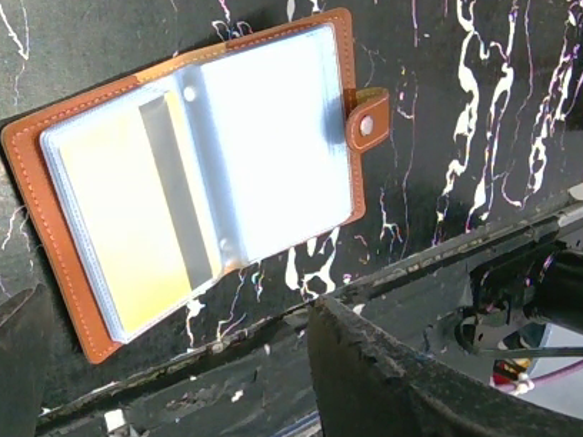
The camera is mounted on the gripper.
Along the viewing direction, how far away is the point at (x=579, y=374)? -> 68.9 centimetres.
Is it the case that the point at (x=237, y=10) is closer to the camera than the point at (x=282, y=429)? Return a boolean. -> True
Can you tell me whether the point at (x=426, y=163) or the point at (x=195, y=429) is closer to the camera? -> The point at (x=195, y=429).
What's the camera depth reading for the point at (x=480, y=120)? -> 42.4 centimetres.
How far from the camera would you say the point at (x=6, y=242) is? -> 21.2 centimetres.
